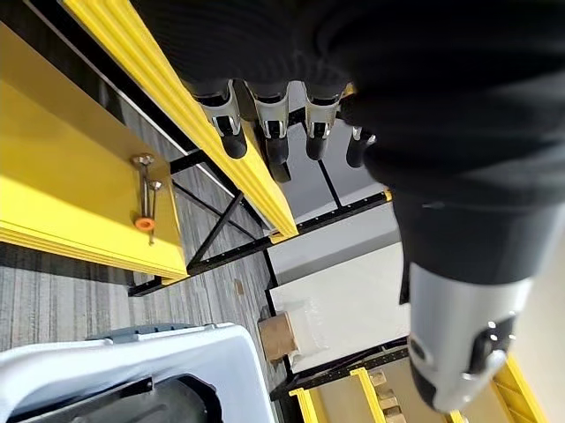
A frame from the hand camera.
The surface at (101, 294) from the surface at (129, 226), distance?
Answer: approximately 218 mm
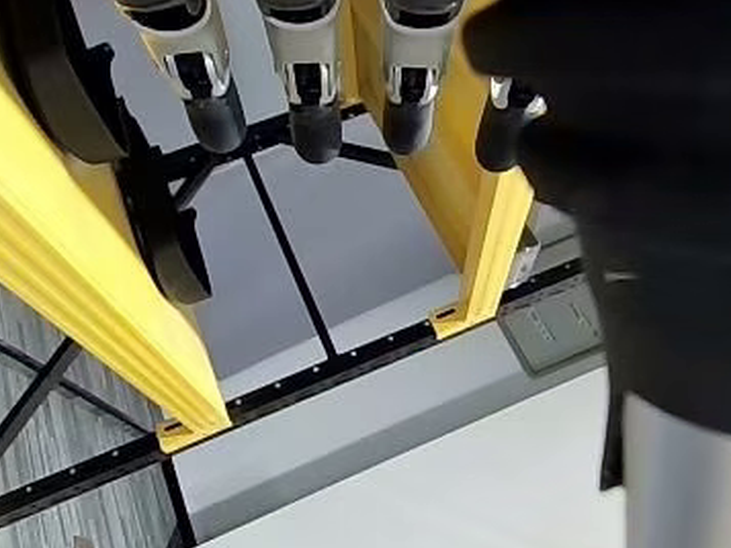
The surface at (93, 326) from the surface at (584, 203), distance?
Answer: approximately 426 mm
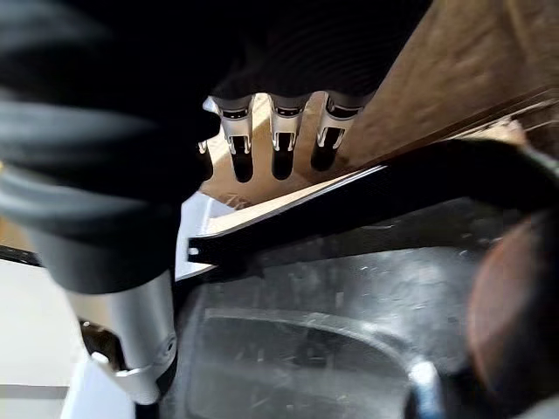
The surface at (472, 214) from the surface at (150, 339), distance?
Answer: approximately 164 mm
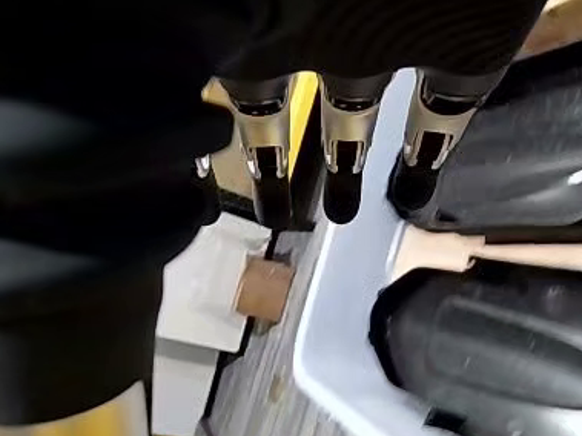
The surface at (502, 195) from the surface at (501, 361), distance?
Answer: approximately 139 mm
